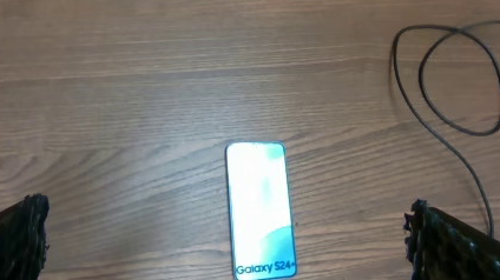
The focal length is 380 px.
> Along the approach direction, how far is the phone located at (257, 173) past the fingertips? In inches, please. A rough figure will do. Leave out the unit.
12
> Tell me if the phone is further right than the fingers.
yes
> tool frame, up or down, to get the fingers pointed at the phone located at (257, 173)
down
